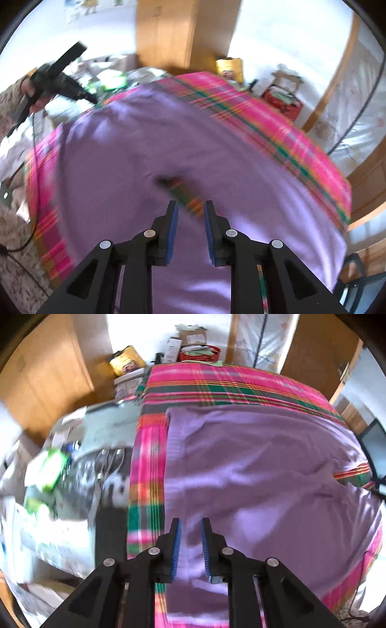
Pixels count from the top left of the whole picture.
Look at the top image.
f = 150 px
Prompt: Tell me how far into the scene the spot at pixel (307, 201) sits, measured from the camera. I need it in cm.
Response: About 24.2 cm from the camera.

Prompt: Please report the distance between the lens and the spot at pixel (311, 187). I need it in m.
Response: Maybe 0.273 m.

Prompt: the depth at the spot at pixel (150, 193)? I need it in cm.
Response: Roughly 21.1 cm from the viewpoint.

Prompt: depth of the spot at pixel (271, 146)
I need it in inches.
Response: The depth is 12.9 in.

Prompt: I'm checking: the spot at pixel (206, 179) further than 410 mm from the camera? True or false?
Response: False

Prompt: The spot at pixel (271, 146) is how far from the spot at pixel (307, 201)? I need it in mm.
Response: It's about 158 mm.

